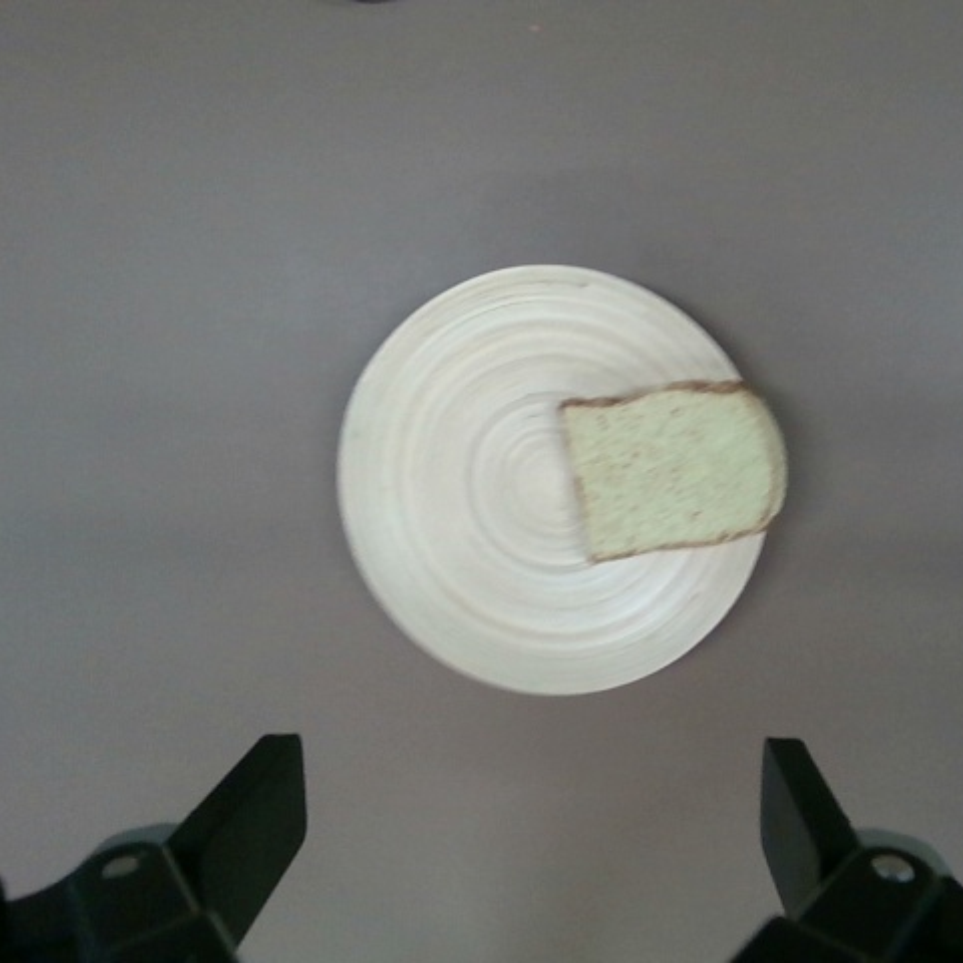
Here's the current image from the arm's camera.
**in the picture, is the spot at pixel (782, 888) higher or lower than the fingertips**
Lower

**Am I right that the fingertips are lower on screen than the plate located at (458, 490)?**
Yes

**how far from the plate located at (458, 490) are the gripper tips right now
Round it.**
Approximately 43 centimeters

